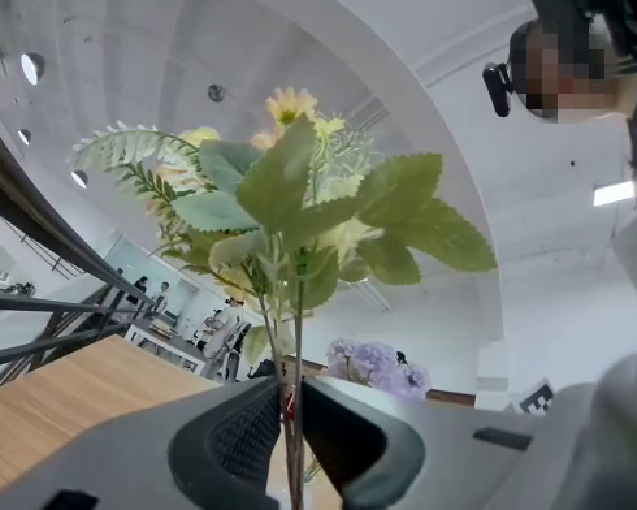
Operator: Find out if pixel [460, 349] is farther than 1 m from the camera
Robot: yes
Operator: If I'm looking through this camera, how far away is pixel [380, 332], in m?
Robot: ~3.703 m
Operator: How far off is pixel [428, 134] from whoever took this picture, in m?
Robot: ~0.926 m
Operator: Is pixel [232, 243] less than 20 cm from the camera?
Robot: yes
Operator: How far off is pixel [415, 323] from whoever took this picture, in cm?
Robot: ~336.3 cm
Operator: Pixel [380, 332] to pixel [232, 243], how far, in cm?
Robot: ~412.3 cm
